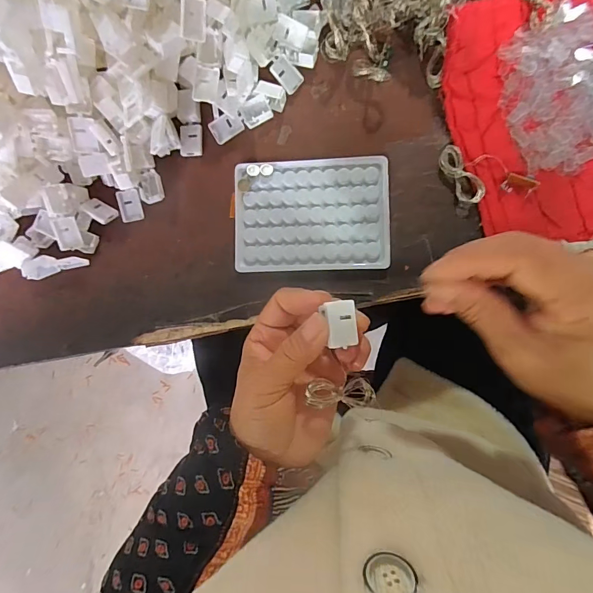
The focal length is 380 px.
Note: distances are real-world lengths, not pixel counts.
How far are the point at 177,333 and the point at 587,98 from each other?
0.386m

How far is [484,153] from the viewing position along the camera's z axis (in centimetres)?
31.1

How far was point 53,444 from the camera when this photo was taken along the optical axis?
110.9 centimetres

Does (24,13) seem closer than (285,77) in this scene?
Yes

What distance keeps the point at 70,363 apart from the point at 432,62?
1143mm

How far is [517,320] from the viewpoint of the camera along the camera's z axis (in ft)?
0.651

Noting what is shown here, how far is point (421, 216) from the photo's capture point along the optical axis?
323 mm

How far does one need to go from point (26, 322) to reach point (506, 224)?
0.427 meters

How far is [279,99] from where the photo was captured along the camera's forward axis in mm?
330

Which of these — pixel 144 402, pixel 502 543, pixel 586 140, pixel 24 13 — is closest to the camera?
pixel 502 543

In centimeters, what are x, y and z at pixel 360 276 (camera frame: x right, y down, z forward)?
(5.4, -1.7, 32.4)

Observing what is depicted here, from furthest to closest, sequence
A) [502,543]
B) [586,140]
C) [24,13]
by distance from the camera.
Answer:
[586,140] > [24,13] > [502,543]

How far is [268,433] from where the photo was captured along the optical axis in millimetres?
241

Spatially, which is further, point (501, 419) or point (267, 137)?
point (501, 419)

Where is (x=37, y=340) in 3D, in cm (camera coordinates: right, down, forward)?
(-23.8, 4.0, 35.4)

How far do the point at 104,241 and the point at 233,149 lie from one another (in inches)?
5.65

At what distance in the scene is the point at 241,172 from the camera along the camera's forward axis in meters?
0.335

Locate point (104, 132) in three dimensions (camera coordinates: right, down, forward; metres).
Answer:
(-0.155, -0.133, 0.312)

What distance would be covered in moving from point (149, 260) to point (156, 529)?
0.213m

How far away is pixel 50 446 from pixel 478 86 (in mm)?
1324

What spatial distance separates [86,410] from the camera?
1.089m

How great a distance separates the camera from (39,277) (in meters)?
0.354

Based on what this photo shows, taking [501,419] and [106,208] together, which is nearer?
[106,208]
